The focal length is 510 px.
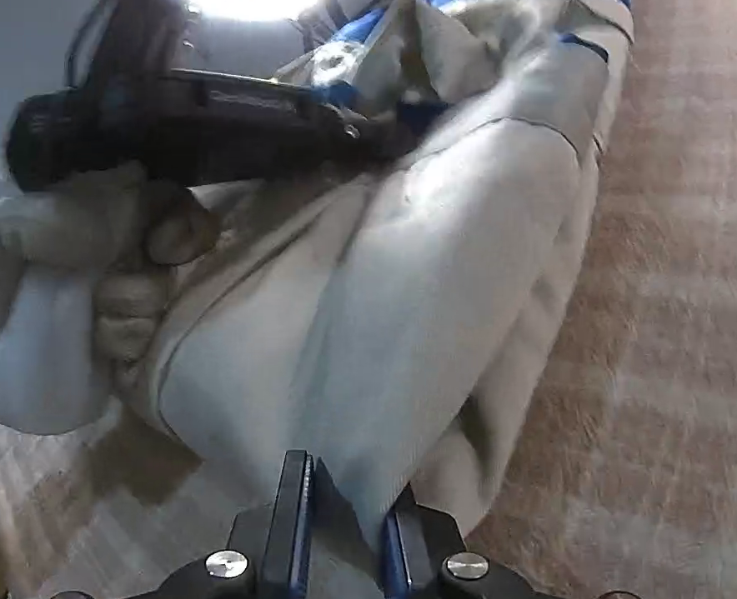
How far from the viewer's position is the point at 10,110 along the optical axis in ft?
6.53

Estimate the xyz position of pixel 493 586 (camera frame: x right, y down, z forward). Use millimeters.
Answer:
(20, 44, 70)

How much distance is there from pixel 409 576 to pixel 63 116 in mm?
175

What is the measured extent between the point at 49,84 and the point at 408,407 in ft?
9.16

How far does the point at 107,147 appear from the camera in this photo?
0.523 feet

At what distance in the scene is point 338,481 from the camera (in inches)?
4.22

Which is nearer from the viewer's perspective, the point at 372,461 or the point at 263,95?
the point at 372,461

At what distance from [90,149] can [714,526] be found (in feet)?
0.71

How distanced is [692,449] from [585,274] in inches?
2.93

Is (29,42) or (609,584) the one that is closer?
(609,584)

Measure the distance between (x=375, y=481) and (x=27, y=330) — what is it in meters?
0.15

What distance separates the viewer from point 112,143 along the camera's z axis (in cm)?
15.9

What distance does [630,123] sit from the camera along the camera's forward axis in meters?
0.21

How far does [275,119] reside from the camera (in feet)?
0.58

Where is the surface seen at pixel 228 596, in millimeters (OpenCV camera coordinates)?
(-21, 45, 67)

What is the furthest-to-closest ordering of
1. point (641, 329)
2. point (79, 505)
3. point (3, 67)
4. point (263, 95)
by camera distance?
point (3, 67) → point (79, 505) → point (263, 95) → point (641, 329)

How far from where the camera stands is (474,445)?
0.13m

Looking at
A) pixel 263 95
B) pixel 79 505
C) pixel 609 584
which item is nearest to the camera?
pixel 609 584

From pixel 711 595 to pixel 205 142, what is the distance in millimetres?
199

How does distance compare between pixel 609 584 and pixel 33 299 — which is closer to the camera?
pixel 609 584

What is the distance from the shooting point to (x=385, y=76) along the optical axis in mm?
285

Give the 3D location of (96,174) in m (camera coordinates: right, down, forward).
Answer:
(-0.099, -0.048, 0.169)

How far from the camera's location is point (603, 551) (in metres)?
0.10
